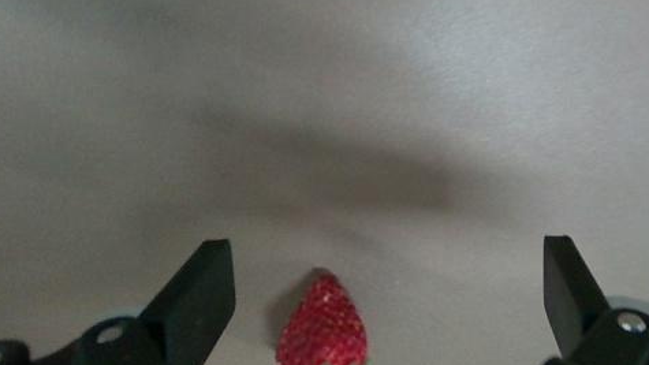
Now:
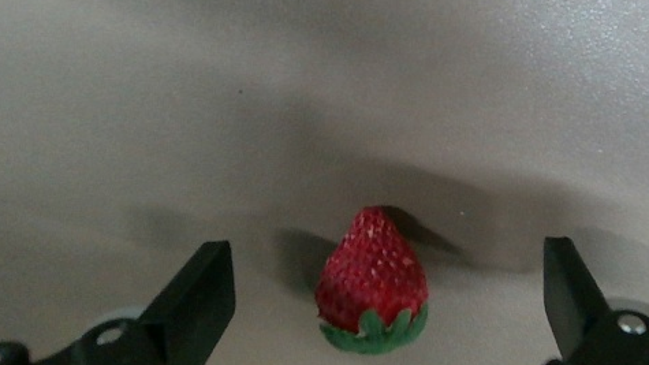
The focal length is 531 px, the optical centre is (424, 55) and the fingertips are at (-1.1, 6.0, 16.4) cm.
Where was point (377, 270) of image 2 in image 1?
[330, 330]
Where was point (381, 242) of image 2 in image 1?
[334, 307]
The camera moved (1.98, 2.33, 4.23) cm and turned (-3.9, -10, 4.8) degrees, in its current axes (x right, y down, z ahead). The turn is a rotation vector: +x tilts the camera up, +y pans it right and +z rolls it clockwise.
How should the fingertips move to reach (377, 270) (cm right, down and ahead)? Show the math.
Match in image 1: (330, 330)
Lens distortion: small
With the camera's turn undone = (330, 330) rotated by (3.9, 10, -4.8) degrees = (446, 286)
Shift in x = 446 − 377 = 69 px
Pixels from centre = 446 − 424 = 22 px
Depth = (focal length × move right − pixels from centre × move ahead) / shift = (531 × 1.98 − 22 × 4.23) / 69 = (1051.38 − 93.06) / 69 = 958.32 / 69 = 13.9 cm
Right of the camera = (x − centre x) × depth / focal length = (377 − 424) × 13.9 / 531 = -1.2 cm
Down from the camera = (y − centre y) × depth / focal length = (270 − 55) × 13.9 / 531 = 5.6 cm
Offset = (right, down, depth) − fingertips = (-1.2, 5.6, 13.9) − (-1.1, 6.0, 16.4) = (-0.1, -0.4, -2.5) cm
Between the fingers? yes
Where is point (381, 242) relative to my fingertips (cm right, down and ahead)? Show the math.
Match in image 1: (334, 307)
Lens distortion: small
With the camera's turn undone = (334, 307) rotated by (3.9, 10, -4.8) degrees = (448, 264)
Shift in x = 448 − 381 = 67 px
Pixels from centre = 448 − 424 = 24 px
Depth = (focal length × move right − pixels from centre × move ahead) / shift = (531 × 1.98 − 24 × 4.23) / 67 = (1051.38 − 101.52) / 67 = 949.86 / 67 = 14.2 cm
Right of the camera = (x − centre x) × depth / focal length = (381 − 424) × 14.2 / 531 = -1.1 cm
Down from the camera = (y − centre y) × depth / focal length = (242 − 55) × 14.2 / 531 = 5.0 cm
Offset = (right, down, depth) − fingertips = (-1.1, 5.0, 14.2) − (-1.1, 6.0, 16.4) = (0.0, -1.0, -2.2) cm
Between the fingers? maybe
